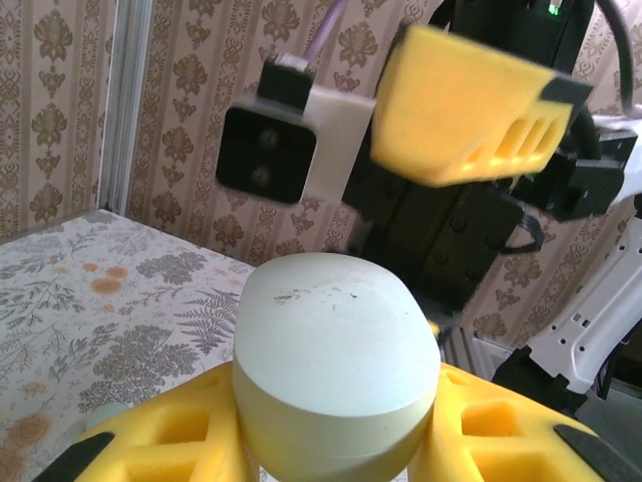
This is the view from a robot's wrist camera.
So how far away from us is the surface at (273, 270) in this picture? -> 3.5 inches.
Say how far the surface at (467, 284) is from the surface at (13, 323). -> 20.4 inches.
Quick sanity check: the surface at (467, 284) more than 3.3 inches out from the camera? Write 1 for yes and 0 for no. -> 1
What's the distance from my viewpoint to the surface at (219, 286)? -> 25.6 inches.
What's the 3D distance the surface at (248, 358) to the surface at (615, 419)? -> 32.6 inches.
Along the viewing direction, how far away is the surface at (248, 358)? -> 2.6 inches.
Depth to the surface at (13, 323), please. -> 17.7 inches.
